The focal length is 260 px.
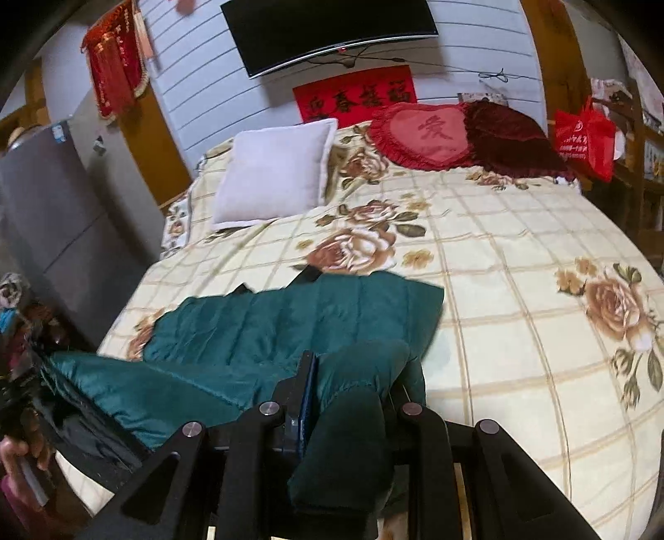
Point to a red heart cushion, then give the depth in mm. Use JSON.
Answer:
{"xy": [423, 133], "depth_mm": 786}

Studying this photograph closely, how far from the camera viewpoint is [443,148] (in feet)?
2.541

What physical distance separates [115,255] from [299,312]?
4.962 feet

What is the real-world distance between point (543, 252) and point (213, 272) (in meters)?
0.712

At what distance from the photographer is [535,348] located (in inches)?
9.35

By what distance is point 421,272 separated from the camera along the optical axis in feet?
1.293

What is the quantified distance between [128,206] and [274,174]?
1.311 m

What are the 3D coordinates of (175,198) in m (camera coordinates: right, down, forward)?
(-0.890, -0.537, 1.160)

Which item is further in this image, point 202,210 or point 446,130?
point 202,210

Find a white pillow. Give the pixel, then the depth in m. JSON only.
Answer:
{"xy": [274, 175], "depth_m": 0.722}

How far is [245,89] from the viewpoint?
80.5cm

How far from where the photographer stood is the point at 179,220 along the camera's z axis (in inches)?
35.41

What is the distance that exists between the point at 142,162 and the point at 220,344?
142.3cm

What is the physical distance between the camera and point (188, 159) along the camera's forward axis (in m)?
1.033

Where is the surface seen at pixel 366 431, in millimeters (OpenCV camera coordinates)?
(10, 42, 71)

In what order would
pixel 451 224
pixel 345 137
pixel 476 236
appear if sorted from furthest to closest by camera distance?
pixel 345 137 > pixel 451 224 > pixel 476 236

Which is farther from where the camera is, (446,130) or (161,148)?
(161,148)

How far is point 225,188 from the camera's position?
763 mm

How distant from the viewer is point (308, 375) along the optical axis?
100 millimetres
